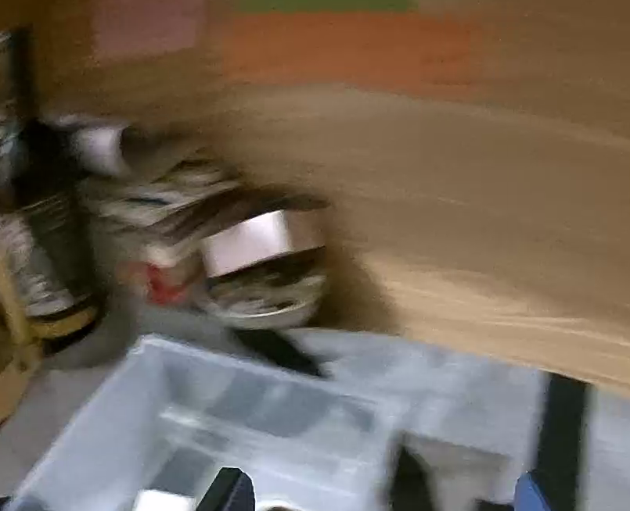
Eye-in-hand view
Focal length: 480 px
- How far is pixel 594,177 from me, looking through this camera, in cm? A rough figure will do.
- approximately 31 cm
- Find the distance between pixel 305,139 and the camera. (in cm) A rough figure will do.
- approximately 40 cm
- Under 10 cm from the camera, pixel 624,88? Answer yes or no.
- no
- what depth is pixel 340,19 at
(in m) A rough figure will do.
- approximately 0.35 m
